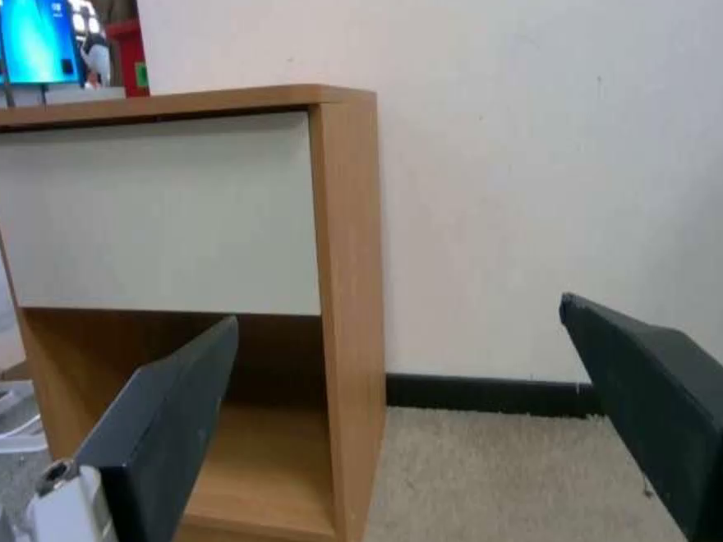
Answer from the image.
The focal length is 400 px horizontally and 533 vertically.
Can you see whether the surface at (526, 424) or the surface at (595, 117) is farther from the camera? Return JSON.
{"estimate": "surface at (526, 424)"}
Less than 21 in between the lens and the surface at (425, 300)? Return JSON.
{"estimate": false}
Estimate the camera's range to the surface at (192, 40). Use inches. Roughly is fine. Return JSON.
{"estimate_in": 28}
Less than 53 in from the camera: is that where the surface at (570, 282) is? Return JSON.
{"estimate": true}
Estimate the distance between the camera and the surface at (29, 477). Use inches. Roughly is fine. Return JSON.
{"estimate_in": 27}
